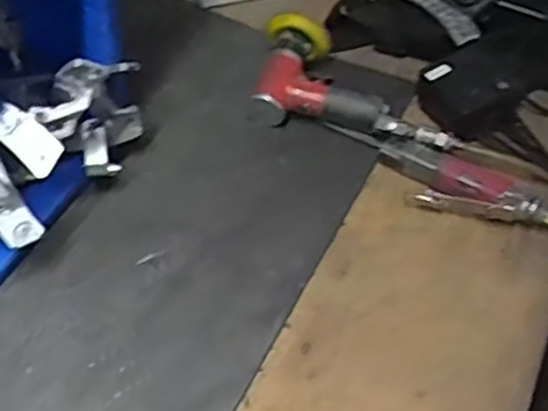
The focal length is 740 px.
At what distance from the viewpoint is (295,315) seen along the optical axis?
2.023 feet

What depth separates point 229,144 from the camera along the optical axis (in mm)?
743

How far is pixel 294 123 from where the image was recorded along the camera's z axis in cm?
74.9

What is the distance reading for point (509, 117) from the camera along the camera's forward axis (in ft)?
2.466

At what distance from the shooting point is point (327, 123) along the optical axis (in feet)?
2.457

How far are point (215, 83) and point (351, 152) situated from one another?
17.3 cm

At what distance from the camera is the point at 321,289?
0.638 meters

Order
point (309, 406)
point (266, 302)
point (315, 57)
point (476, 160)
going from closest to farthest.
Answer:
point (309, 406) → point (266, 302) → point (476, 160) → point (315, 57)

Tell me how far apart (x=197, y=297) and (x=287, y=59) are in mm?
265

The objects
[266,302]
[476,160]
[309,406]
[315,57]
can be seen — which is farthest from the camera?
[315,57]

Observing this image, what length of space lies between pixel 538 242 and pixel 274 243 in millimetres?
234

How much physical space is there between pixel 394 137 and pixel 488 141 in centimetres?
10.1

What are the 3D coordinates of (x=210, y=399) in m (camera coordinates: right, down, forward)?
(-0.048, 0.146, 0.560)

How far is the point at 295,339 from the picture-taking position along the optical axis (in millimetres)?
603

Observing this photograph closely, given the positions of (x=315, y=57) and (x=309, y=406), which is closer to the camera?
(x=309, y=406)

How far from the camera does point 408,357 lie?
595 millimetres

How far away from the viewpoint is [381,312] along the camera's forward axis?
2.049 ft

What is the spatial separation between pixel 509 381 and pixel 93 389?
32.0 cm

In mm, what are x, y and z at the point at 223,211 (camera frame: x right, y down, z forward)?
(-46, 6, 681)

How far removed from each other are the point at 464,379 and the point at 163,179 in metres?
0.325

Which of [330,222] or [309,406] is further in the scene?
[330,222]

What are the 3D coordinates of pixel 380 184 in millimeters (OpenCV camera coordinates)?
(101, -21, 712)
